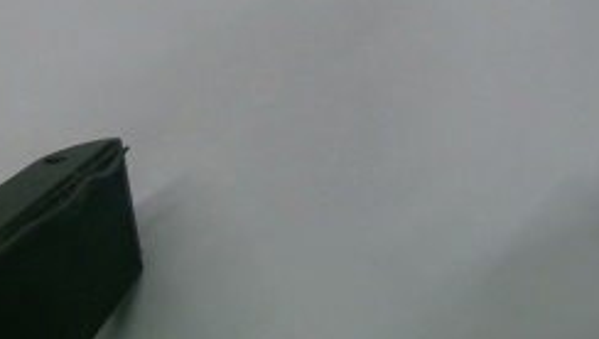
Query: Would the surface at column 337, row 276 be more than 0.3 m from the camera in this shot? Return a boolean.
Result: false
